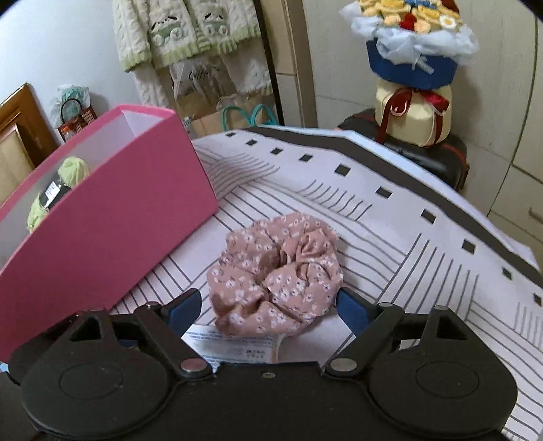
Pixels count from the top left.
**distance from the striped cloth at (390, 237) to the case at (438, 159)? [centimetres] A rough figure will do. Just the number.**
42

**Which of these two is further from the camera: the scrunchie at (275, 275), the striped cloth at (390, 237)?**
striped cloth

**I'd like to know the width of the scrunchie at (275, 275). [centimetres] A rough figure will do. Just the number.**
9

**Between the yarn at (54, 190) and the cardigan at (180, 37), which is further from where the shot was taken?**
cardigan

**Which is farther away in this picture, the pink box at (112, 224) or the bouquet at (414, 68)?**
bouquet

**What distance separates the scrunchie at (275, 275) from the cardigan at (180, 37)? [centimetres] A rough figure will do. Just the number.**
95

